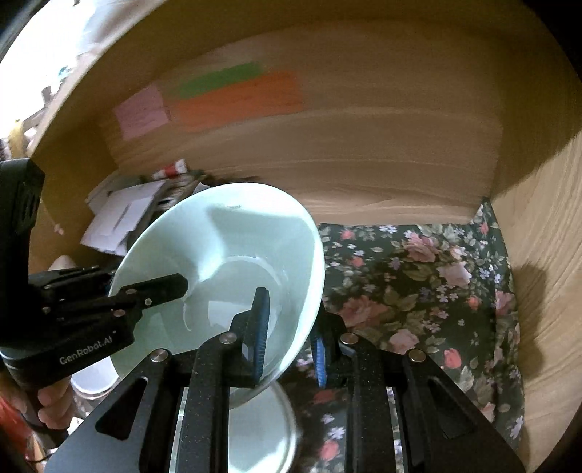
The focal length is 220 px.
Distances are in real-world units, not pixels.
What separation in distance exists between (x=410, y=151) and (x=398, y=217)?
12.3 cm

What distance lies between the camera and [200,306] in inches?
6.08

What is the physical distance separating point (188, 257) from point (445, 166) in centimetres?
36.1

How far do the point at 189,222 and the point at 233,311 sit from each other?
0.245ft

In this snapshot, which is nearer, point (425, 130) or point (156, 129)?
point (425, 130)

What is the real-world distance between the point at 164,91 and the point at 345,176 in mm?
342

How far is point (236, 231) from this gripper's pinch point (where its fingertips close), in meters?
0.065

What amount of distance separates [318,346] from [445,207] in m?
0.364

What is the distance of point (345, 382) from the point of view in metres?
0.065

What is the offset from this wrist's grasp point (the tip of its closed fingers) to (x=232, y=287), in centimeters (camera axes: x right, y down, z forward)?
(-3.8, -0.4, 2.5)

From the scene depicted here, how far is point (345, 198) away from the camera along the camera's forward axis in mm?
363

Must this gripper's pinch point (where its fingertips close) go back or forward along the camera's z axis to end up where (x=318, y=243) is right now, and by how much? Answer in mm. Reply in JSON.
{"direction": "back", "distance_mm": 26}

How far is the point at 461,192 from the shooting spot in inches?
11.06

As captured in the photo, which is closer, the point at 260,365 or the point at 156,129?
the point at 260,365

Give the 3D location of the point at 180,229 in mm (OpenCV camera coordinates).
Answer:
(-81, -9, 162)

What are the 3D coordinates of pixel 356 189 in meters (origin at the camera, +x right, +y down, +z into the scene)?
(0.116, -0.084, 0.345)

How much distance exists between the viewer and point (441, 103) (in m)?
0.204

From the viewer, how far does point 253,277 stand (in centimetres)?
15.3

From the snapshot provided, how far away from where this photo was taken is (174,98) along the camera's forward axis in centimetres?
29.1

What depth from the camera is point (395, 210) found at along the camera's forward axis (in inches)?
13.71

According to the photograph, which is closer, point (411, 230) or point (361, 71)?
point (361, 71)

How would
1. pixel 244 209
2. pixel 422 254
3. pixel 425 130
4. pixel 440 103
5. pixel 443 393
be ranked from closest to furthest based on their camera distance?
pixel 443 393 < pixel 244 209 < pixel 440 103 < pixel 425 130 < pixel 422 254

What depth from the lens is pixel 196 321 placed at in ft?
0.491

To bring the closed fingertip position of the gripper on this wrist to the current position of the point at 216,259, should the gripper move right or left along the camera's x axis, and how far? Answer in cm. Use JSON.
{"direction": "left", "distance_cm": 5.4}

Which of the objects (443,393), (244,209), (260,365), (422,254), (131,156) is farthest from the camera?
(131,156)

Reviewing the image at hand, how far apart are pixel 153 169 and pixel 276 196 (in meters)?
0.415

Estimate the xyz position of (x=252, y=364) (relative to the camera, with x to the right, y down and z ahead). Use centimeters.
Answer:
(-1.1, 4.3, 7.0)
